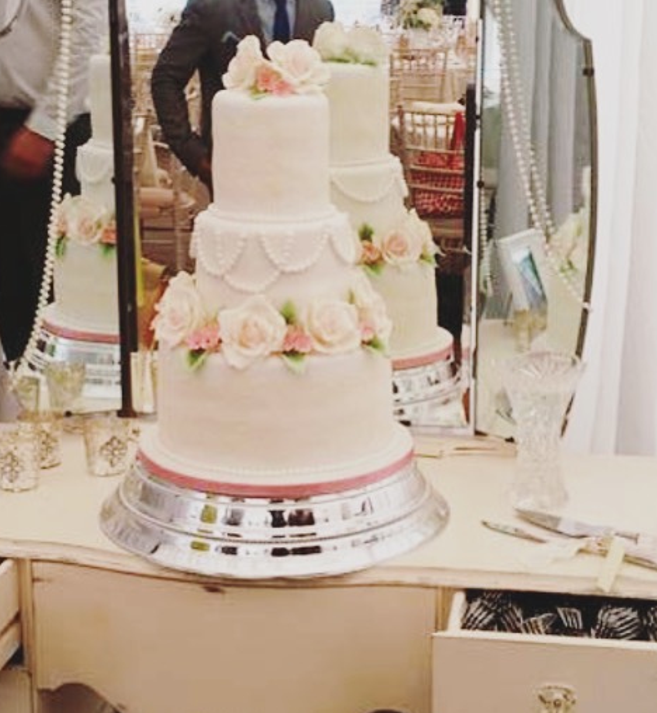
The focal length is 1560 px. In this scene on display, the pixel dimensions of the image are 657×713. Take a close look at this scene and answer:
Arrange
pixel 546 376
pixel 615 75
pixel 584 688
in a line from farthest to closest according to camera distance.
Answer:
pixel 615 75, pixel 546 376, pixel 584 688

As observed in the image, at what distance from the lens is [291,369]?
5.04 ft

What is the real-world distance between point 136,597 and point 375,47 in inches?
26.9

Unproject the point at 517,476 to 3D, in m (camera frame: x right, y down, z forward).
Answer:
(0.21, 0.13, 1.70)

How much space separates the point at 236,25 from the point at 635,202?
75 centimetres

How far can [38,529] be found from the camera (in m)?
1.64

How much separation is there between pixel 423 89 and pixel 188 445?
1.68ft

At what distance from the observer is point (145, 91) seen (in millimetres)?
1846

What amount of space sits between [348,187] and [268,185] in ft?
0.84

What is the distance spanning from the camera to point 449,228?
183 centimetres

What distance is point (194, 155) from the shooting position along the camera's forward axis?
5.99 ft

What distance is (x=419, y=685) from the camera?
1.56 meters

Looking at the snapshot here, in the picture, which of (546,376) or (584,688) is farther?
(546,376)

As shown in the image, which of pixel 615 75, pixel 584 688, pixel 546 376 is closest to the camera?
pixel 584 688

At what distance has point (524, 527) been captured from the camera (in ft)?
5.32

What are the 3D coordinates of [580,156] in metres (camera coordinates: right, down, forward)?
(0.29, -0.23, 1.82)

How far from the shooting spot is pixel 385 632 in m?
1.55

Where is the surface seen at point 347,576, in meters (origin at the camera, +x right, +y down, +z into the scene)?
(0.02, 0.22, 1.54)

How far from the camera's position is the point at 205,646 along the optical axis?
1.56 metres

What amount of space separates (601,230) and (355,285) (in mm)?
837

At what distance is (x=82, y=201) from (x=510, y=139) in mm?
526

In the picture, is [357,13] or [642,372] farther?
[642,372]
